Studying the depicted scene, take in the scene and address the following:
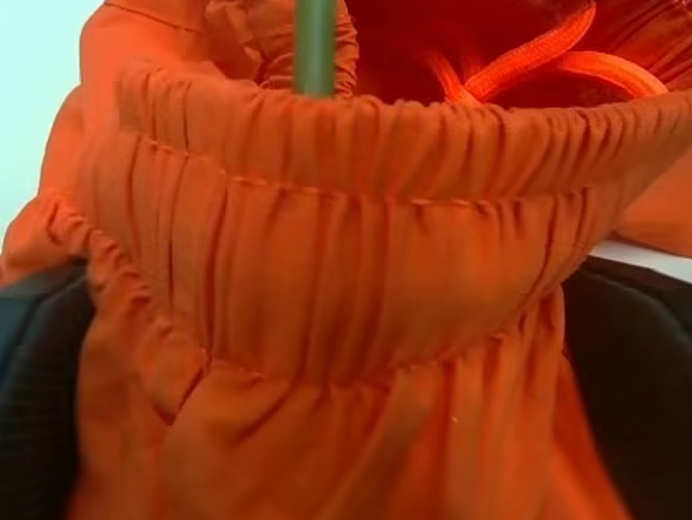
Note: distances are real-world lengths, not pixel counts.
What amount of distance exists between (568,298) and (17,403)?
68mm

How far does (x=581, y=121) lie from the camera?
6.2 cm

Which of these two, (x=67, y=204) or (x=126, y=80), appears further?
(x=67, y=204)

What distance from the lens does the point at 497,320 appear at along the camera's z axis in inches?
2.69

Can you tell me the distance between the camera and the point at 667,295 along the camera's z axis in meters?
0.078

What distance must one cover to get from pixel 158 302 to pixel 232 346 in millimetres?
11

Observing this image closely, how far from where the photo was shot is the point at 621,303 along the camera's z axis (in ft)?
0.267

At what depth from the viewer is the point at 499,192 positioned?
6.2 cm

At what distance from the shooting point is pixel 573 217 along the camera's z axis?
0.068 m

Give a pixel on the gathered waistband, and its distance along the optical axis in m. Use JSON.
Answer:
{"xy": [379, 232], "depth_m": 0.059}

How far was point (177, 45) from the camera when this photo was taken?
10.6cm

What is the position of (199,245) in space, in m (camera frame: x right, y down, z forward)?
(-0.014, -0.001, 0.061)

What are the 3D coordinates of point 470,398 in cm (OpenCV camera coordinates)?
(1.2, 1.4, 6.8)

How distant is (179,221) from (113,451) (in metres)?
0.029

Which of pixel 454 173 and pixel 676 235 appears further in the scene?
pixel 676 235

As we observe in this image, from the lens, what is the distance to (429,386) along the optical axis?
0.217ft

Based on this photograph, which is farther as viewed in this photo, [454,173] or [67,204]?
[67,204]
